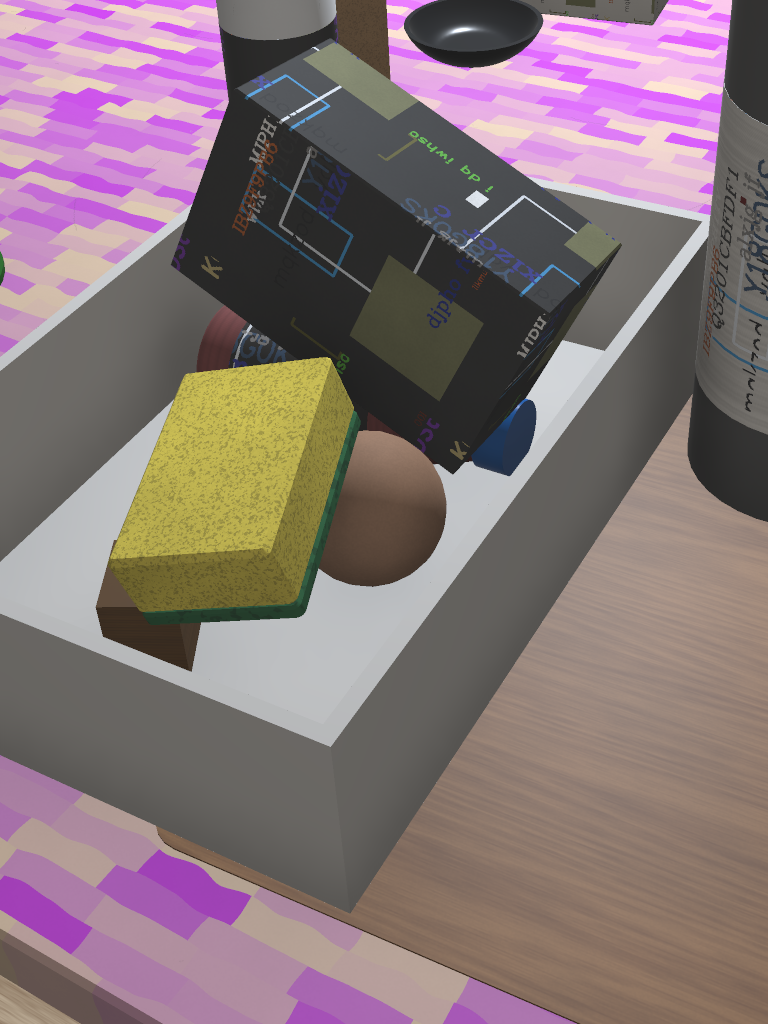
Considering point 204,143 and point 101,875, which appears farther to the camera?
point 204,143

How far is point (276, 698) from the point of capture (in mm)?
501

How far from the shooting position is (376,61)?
32.88 inches

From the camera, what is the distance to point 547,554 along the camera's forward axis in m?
0.509

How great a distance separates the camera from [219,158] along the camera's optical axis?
49.9 cm

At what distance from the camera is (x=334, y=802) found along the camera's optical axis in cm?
40.6

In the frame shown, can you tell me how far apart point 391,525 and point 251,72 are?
32.2 centimetres

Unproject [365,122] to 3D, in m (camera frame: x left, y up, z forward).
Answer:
(0.006, 0.130, 0.498)

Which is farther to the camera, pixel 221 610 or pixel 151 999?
pixel 221 610

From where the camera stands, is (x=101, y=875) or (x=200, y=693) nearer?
(x=200, y=693)

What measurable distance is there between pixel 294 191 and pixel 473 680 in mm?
170

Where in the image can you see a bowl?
(473,30)

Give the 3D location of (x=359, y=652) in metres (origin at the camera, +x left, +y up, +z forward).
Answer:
(0.008, -0.049, 0.516)

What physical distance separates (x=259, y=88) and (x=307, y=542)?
150mm

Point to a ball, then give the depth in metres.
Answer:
[384, 513], 0.504 metres

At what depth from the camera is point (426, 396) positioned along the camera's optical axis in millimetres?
507

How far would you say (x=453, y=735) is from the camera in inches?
18.74

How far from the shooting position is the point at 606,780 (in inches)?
18.56

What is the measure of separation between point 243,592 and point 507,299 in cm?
12.4
